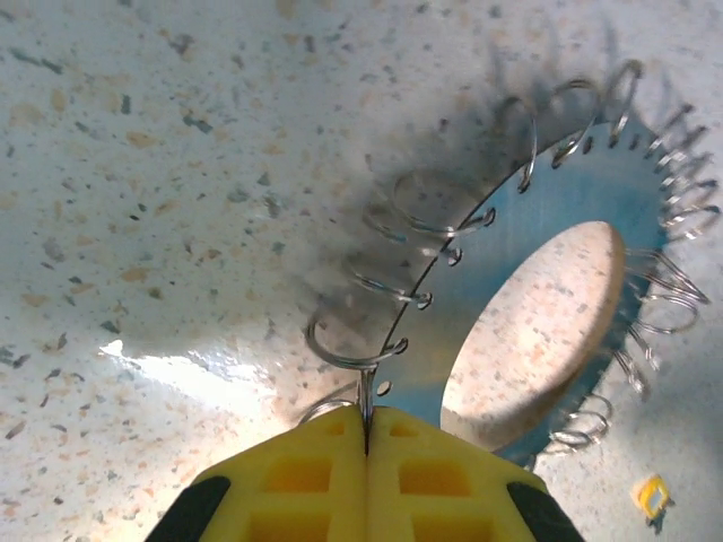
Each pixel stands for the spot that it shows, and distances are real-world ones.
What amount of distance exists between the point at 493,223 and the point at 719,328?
196mm

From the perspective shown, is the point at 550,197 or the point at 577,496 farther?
the point at 577,496

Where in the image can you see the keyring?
(554, 208)

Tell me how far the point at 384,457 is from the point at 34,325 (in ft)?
0.226

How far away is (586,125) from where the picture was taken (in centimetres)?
12.3

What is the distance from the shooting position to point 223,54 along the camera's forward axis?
0.254ft

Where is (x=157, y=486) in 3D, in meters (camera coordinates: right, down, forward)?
(-0.051, 0.054, 0.109)

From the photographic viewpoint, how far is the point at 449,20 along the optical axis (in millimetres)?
94

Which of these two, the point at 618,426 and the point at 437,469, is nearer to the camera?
the point at 437,469

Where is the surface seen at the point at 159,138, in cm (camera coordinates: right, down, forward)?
(-3.6, -2.4, 7.8)

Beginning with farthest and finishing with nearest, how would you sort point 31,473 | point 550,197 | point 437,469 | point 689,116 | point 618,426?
point 618,426
point 689,116
point 550,197
point 31,473
point 437,469

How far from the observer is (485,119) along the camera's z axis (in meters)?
0.108

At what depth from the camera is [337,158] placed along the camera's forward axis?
9.5cm

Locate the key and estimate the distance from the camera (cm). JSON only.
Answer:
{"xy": [652, 495], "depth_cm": 29.7}

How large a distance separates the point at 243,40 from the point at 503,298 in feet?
0.339

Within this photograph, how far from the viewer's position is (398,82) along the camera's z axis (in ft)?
0.309

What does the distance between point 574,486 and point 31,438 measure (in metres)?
0.244

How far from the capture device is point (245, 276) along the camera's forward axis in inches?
3.81

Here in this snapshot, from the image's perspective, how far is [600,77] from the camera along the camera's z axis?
120 mm
